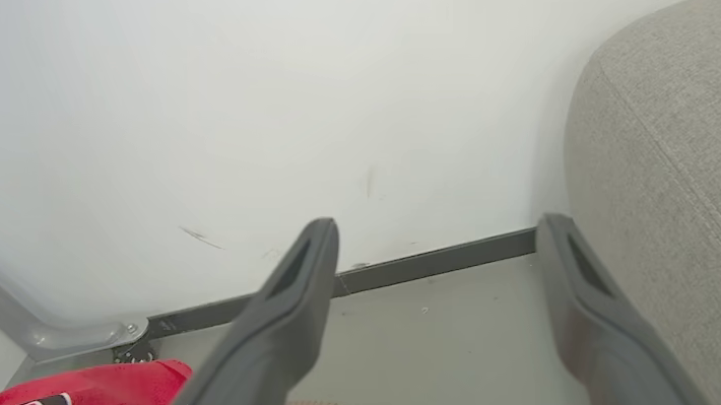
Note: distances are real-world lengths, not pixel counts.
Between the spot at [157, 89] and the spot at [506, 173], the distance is 404 millimetres.
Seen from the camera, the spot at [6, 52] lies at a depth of 568 millimetres.
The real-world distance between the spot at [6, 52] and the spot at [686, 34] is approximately 642 millimetres.
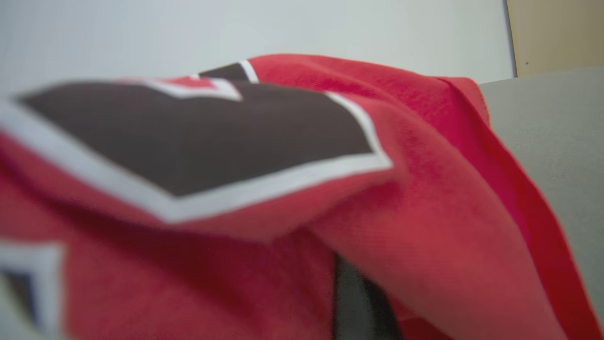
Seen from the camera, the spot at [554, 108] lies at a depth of 342 millimetres.
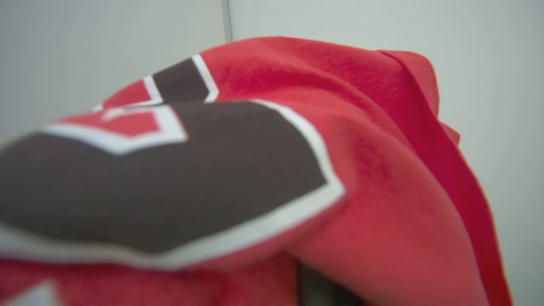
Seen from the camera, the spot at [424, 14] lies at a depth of 376 millimetres.
